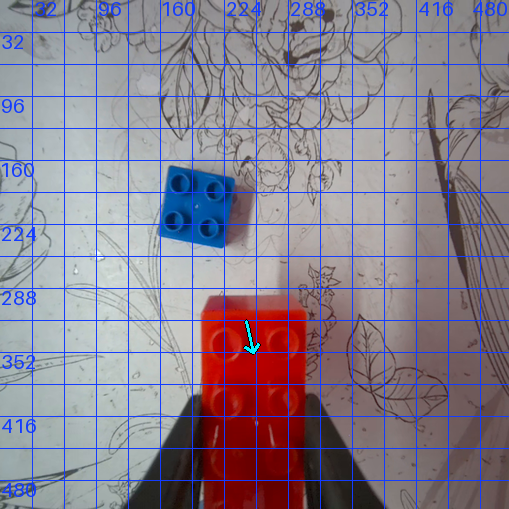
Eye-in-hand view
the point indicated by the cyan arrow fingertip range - 27 mm
